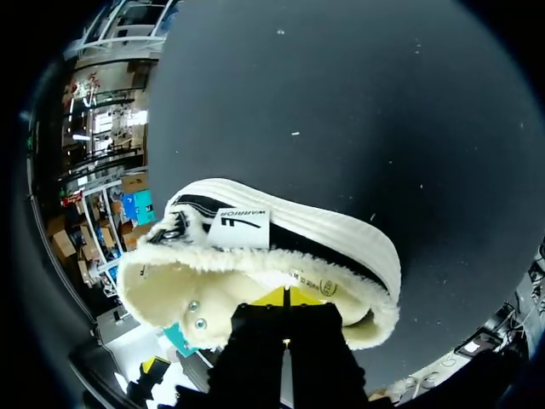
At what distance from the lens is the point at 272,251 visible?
80 millimetres

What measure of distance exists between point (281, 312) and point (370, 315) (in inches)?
1.96

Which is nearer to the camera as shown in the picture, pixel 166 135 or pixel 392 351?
pixel 392 351

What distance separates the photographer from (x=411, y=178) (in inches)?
3.16

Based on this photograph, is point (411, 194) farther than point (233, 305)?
No

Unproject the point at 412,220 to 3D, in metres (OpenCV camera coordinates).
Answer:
(0.075, 0.001, 0.086)

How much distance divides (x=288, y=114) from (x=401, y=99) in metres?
0.077

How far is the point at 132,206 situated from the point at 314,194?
156.4 cm

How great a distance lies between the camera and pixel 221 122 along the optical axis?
153 millimetres

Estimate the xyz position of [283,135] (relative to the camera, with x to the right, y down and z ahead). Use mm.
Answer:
(-1, -60, 120)

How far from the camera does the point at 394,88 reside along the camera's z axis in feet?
0.219

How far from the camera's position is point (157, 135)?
0.937 ft

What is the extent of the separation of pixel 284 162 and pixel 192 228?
8.0 cm

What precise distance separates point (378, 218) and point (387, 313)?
56mm

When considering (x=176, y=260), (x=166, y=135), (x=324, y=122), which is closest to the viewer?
(x=176, y=260)

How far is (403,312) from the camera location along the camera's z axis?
10.3 cm

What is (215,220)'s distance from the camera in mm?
102

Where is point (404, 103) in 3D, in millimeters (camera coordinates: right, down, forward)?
(66, -64, 68)

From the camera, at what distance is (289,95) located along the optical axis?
0.346 ft

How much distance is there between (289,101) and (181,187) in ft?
0.723

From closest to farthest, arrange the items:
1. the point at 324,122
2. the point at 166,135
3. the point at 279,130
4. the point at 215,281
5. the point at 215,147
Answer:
the point at 324,122, the point at 279,130, the point at 215,281, the point at 215,147, the point at 166,135

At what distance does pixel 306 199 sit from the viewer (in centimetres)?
12.7

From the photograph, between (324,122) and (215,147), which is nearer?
(324,122)
